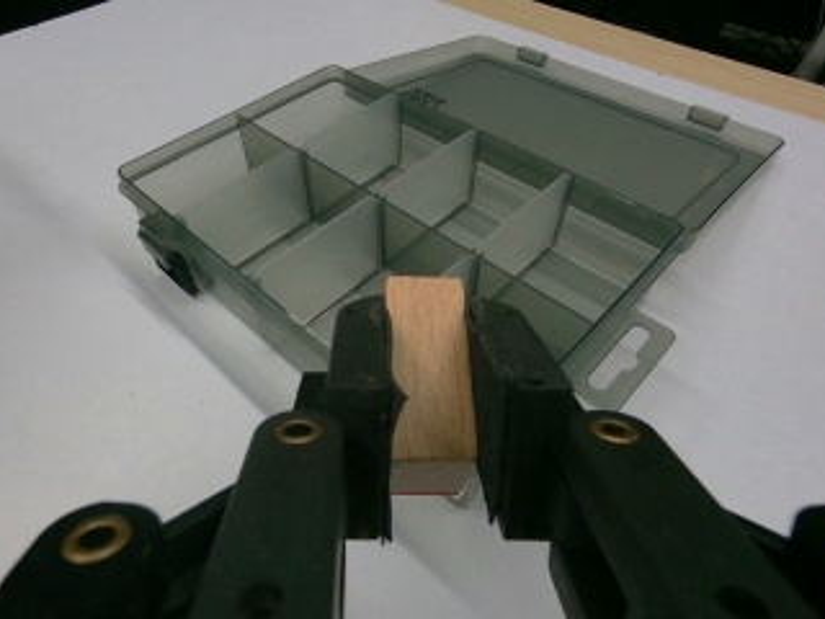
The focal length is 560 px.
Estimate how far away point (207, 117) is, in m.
0.344
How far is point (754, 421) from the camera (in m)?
0.199
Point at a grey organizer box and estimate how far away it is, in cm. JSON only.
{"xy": [465, 161], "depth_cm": 25.5}
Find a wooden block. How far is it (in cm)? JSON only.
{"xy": [426, 300], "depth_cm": 9.3}
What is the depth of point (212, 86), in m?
0.368
